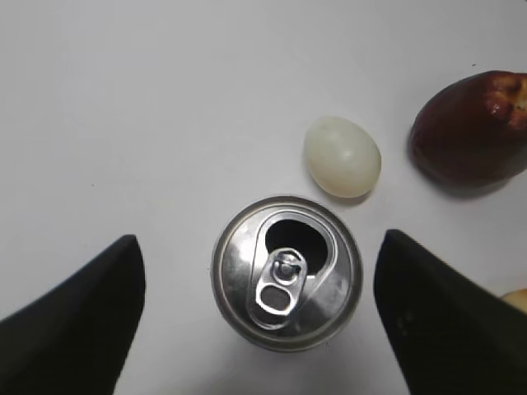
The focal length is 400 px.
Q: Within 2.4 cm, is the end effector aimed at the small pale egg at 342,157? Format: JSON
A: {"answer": false}
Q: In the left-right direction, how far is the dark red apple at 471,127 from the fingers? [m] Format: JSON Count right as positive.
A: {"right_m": 0.111}
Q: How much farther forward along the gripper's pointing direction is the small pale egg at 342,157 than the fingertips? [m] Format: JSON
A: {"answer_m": 0.112}
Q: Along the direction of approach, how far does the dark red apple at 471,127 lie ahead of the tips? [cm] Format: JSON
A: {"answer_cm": 10.1}
